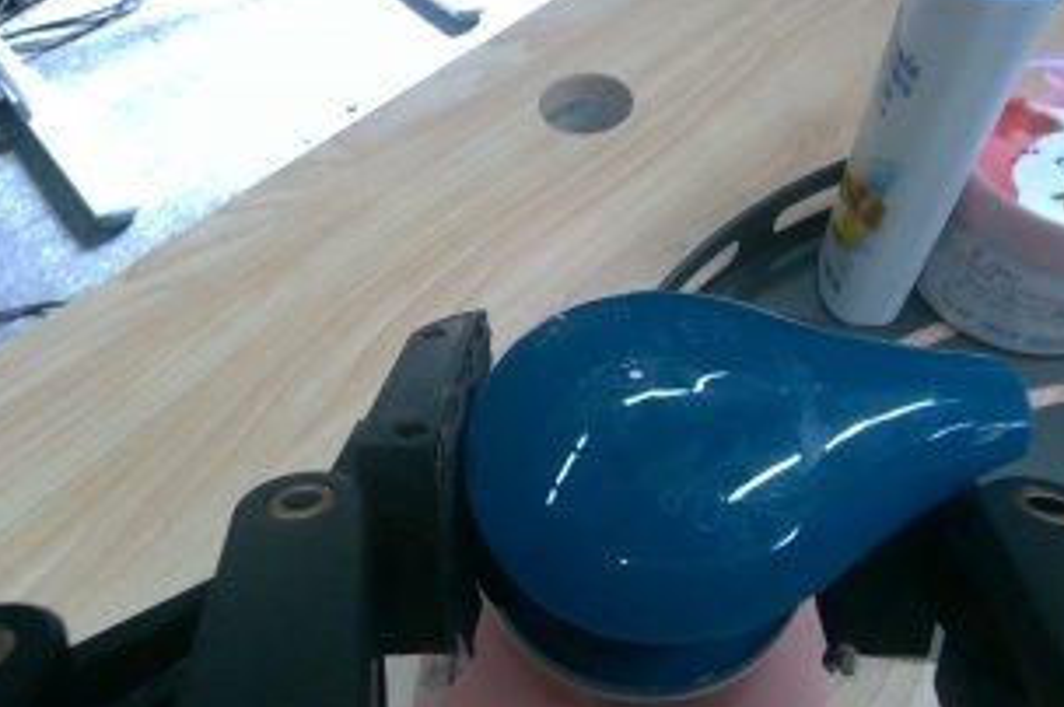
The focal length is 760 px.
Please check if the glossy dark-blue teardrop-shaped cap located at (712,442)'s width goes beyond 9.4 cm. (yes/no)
no
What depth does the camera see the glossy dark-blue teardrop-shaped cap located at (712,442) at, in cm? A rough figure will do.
Approximately 7 cm.
